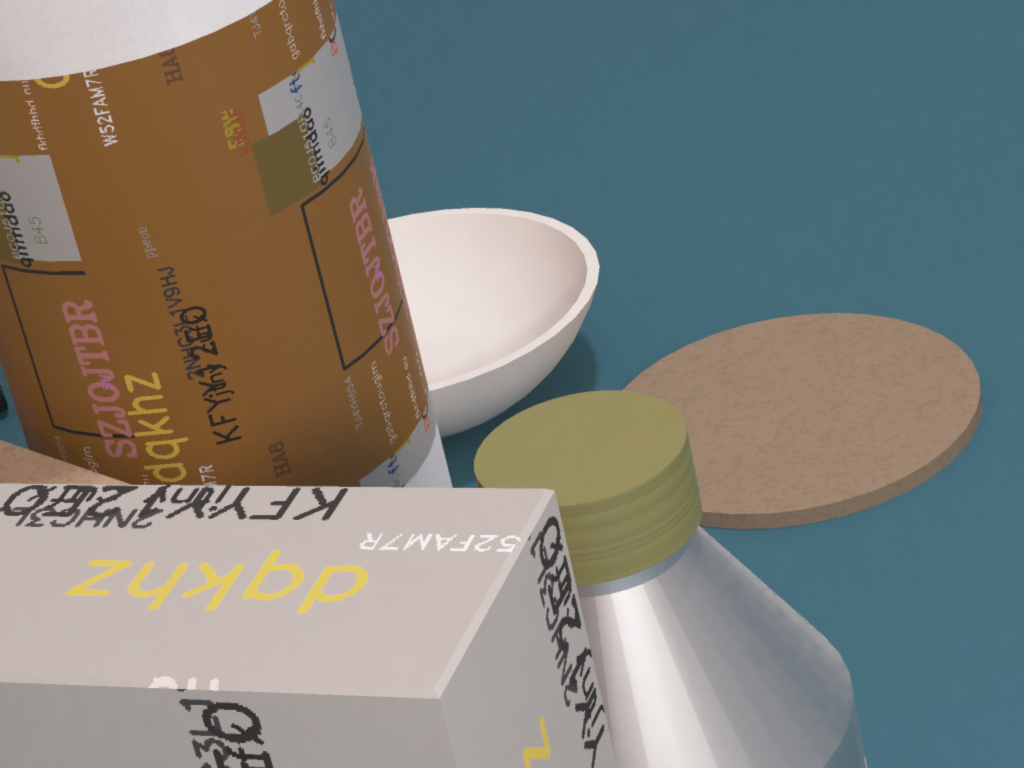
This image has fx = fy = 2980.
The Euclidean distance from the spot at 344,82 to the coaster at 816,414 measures 156 millimeters.
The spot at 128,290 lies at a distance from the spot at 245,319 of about 24 millimeters.
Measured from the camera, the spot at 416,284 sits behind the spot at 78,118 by 207 millimeters.
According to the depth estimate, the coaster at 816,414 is 702 millimeters from the camera.
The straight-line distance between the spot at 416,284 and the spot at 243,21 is 210 millimeters.
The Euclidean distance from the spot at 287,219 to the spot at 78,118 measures 49 millimeters.
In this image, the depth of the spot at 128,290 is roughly 593 millimeters.
